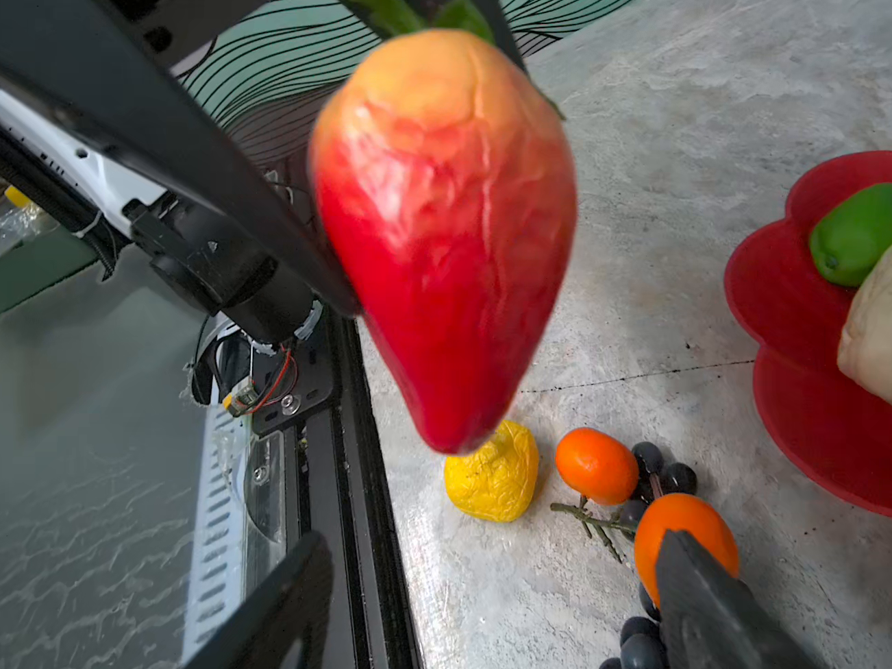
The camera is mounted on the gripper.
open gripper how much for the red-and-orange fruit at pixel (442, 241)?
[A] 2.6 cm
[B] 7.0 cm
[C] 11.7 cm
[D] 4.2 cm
D
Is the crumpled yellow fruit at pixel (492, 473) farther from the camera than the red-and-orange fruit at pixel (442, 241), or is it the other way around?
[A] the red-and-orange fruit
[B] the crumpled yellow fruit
B
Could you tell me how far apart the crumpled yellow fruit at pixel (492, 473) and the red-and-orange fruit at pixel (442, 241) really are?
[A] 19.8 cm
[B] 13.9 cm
A
